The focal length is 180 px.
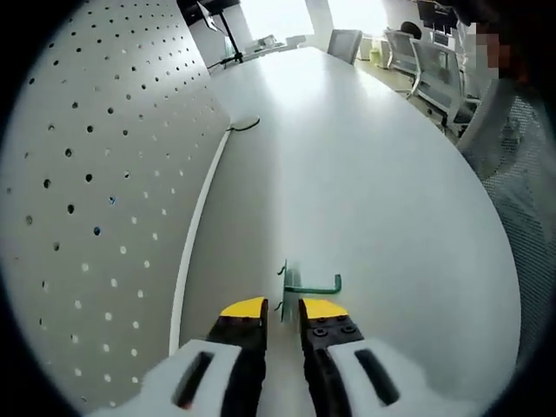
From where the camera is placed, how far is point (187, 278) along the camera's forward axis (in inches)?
6.12

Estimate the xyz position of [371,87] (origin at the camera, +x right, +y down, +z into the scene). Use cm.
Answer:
(20.2, -28.2, 30.7)

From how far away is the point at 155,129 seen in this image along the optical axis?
0.440 ft

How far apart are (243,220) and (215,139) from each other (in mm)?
157

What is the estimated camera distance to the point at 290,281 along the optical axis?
0.132 metres

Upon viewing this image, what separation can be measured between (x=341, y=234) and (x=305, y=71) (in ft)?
1.936

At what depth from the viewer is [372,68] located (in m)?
2.684

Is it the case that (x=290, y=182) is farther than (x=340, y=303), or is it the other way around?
(x=290, y=182)

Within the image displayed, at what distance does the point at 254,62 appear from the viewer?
1048 mm

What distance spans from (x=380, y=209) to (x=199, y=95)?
27.5cm

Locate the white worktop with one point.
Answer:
[365, 165]

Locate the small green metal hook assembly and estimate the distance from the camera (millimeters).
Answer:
[285,288], 126 millimeters

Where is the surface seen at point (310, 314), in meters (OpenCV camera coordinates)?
(0.014, 0.051, 0.081)

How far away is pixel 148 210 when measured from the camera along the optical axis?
0.410 feet

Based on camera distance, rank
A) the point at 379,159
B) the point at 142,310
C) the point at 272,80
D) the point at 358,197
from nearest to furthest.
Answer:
the point at 142,310, the point at 358,197, the point at 379,159, the point at 272,80

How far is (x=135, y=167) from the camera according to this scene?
113 mm

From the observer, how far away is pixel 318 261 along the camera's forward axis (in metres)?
0.136

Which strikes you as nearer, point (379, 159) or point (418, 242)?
point (418, 242)

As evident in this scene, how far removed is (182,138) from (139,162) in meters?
0.075

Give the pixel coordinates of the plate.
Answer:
[87,174]
